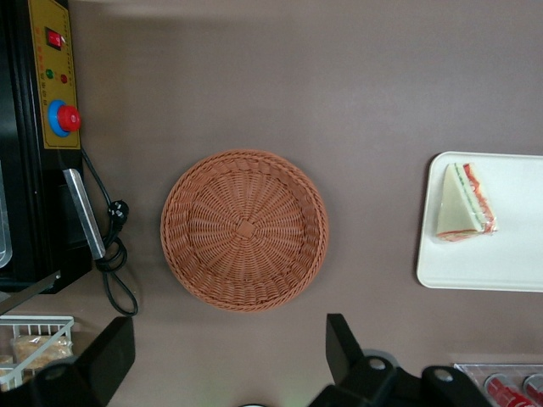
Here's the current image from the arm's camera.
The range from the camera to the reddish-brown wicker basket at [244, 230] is 61.6 centimetres.
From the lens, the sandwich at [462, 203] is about 58.0 centimetres away.
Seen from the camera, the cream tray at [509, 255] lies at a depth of 64.4 centimetres.
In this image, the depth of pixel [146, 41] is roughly 57.5 centimetres.
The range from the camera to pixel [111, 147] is 60.3 centimetres.
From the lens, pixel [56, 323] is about 64.2 centimetres away.
